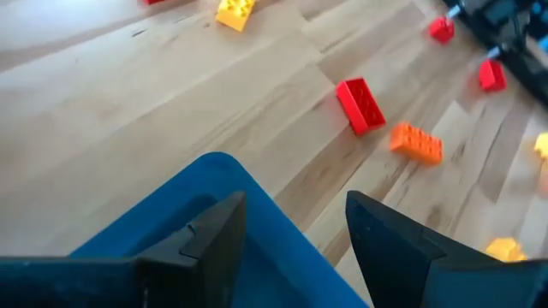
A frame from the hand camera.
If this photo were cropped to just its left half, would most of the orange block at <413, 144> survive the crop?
no

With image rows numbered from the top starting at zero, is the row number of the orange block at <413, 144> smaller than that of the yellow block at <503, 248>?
yes

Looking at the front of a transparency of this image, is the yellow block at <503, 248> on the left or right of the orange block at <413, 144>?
right

